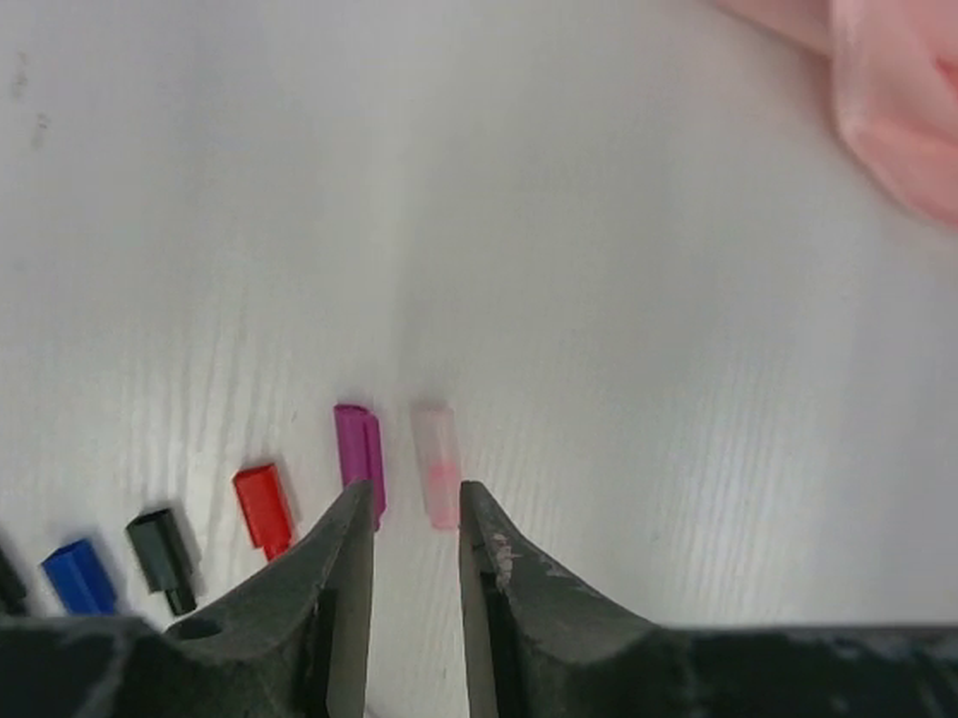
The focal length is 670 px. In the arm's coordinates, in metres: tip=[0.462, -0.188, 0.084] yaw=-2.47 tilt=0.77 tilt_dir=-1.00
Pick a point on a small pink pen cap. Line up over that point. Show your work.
Small pink pen cap: at (432, 420)
Going straight down, the gripper lands at: (395, 444)
Error right in the picture ≈ 0.012 m
Error up in the picture ≈ 0.007 m
Picture right, in the arm's axes = (cos(yaw), sin(yaw)) = (cos(-2.47), sin(-2.47)) = (-0.783, -0.622)
Picture up, in the arm's axes = (-sin(yaw), cos(yaw)) = (0.622, -0.783)
Move = error right × picture right + error up × picture up = 0.012 × (-0.783, -0.622) + 0.007 × (0.622, -0.783) = (-0.005, -0.013) m
New position = tip + move = (0.462, -0.188) + (-0.005, -0.013) = (0.457, -0.201) m
Length of the move = √((-0.005)² + (-0.013)²) = 0.014 m
Lined up already (within 0.02 m)? 0.014 < 0.02, so yes
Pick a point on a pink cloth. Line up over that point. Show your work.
Pink cloth: at (897, 50)
Going straight down, the gripper lands at: (395, 444)
Error right in the picture ≈ 0.140 m
Error up in the picture ≈ 0.114 m
Picture right, in the arm's axes = (cos(yaw), sin(yaw)) = (cos(-2.47), sin(-2.47)) = (-0.783, -0.622)
Picture up, in the arm's axes = (-sin(yaw), cos(yaw)) = (0.622, -0.783)
Move = error right × picture right + error up × picture up = 0.140 × (-0.783, -0.622) + 0.114 × (0.622, -0.783) = (-0.039, -0.176) m
New position = tip + move = (0.462, -0.188) + (-0.039, -0.176) = (0.423, -0.364) m
Length of the move = √((-0.039)² + (-0.176)²) = 0.180 m
Lined up already (within 0.02 m)? 0.180 ≥ 0.02, so no
